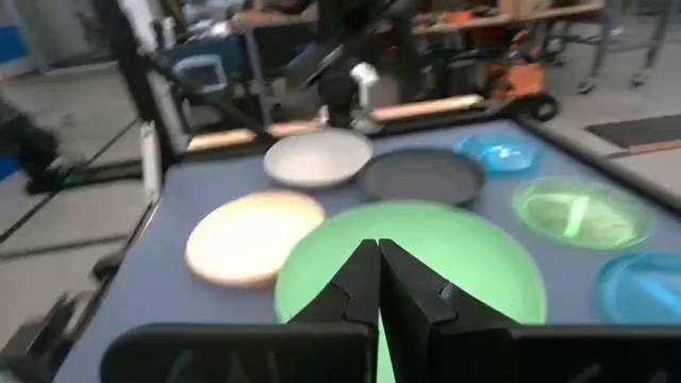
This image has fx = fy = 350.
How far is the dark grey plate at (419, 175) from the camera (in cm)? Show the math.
Real size: about 19.9 cm
Opposite edges: (359, 171), (484, 179)
Size in the image = sqrt((484 - 359)^2 + (179 - 171)^2) = 125 px
Distance = focal length * real size / size in the image = 350 * 19.9 / 125 = 55.7 cm
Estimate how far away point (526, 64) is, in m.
2.902
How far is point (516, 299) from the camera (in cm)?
31.4
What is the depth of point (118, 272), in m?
0.460
